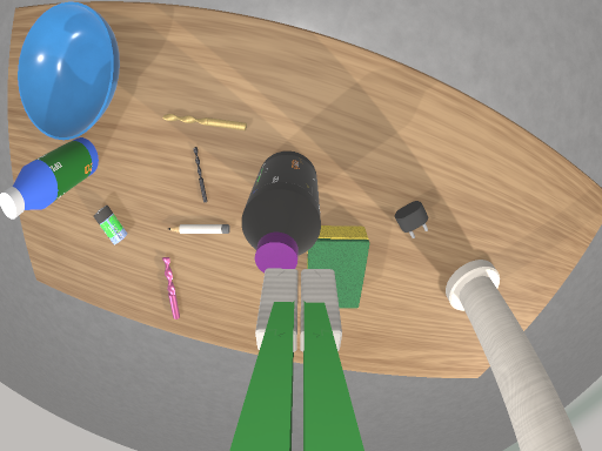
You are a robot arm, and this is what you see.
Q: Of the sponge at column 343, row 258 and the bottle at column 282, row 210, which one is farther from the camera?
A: sponge
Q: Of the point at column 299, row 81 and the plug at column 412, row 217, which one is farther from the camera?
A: plug at column 412, row 217
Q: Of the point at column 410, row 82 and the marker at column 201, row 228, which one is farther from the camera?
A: marker at column 201, row 228
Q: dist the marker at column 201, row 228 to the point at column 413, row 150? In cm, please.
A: 26.9
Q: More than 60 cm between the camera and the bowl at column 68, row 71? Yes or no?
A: No
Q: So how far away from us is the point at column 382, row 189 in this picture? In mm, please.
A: 347
